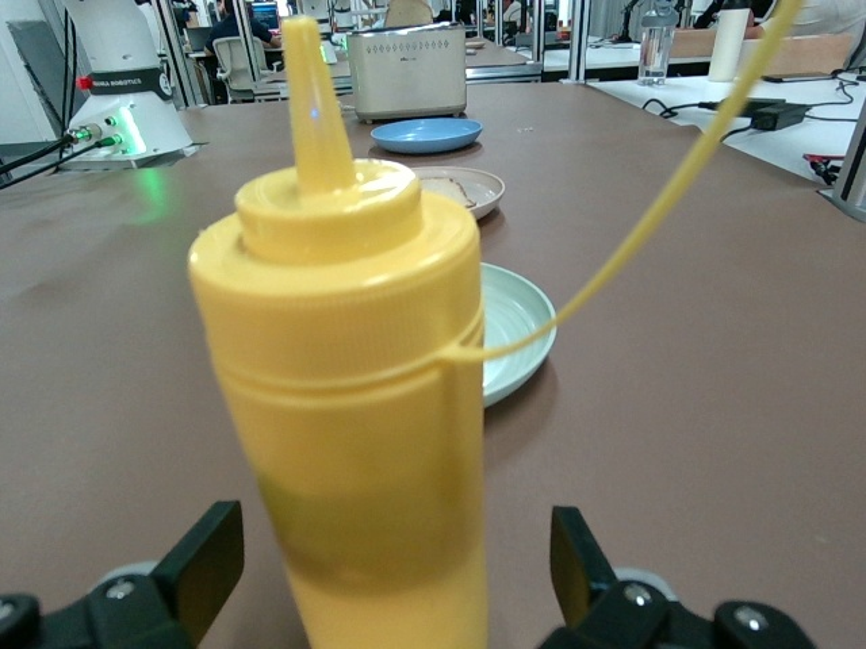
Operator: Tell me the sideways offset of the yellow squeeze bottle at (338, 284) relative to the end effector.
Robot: 0.2 inches to the left.
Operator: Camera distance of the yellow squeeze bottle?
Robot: Approx. 3.4 inches.
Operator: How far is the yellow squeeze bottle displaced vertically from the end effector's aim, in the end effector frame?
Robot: 3.0 inches up.
